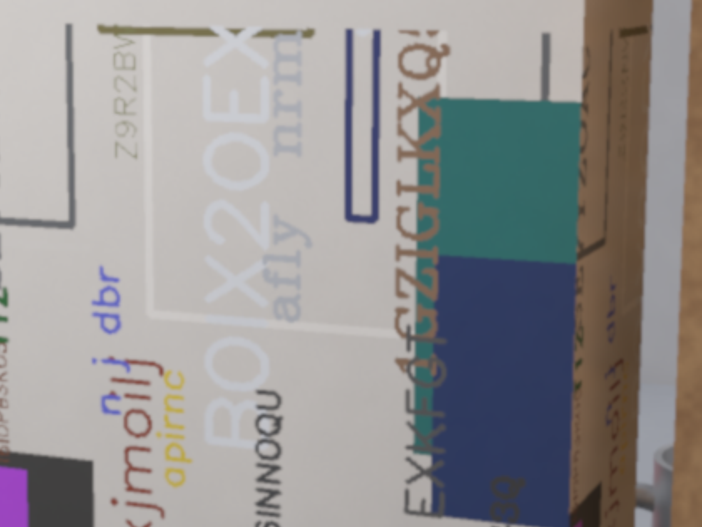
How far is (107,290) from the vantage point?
0.352 m

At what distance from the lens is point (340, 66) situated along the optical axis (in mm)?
330

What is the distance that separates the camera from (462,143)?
12.76 inches

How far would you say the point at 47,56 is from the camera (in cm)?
34.9

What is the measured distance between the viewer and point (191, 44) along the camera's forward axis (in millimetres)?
339

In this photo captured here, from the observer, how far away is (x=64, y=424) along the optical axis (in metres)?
0.360

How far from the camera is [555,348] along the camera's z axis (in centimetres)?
32.3

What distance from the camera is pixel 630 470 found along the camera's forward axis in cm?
37.2
